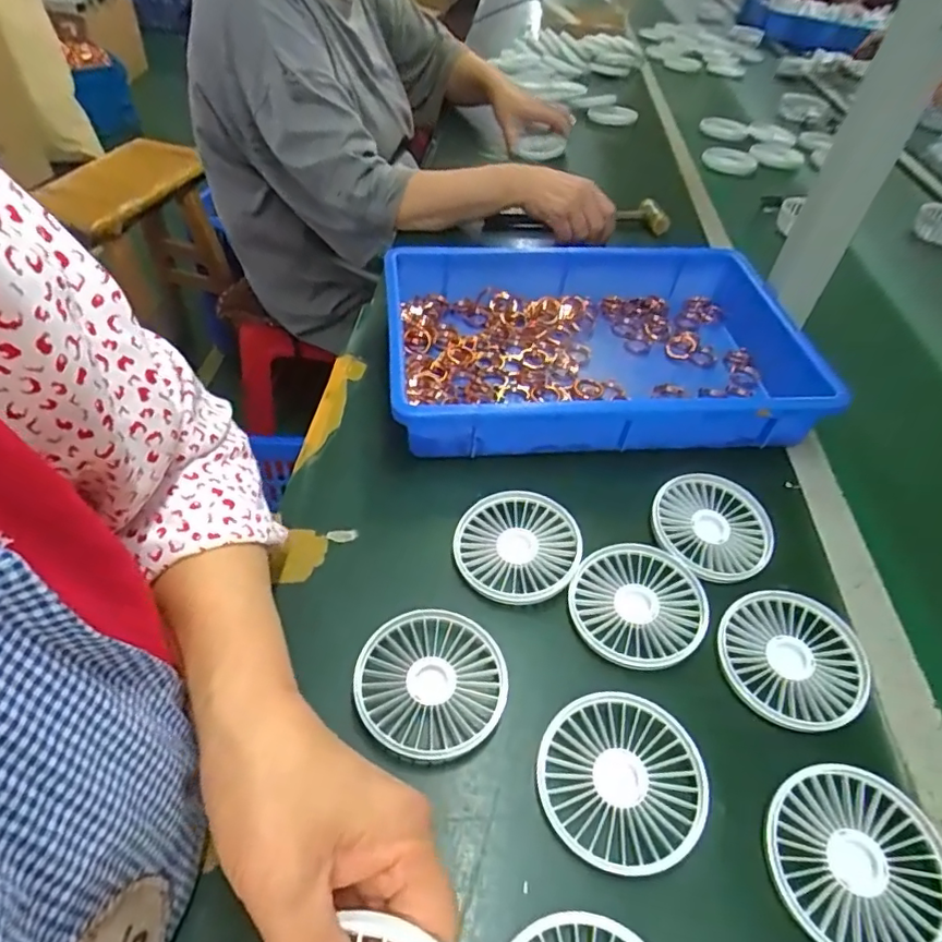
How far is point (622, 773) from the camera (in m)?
0.325
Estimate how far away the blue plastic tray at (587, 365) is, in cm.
57.0
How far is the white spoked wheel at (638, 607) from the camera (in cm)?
40.7
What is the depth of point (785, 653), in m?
0.385
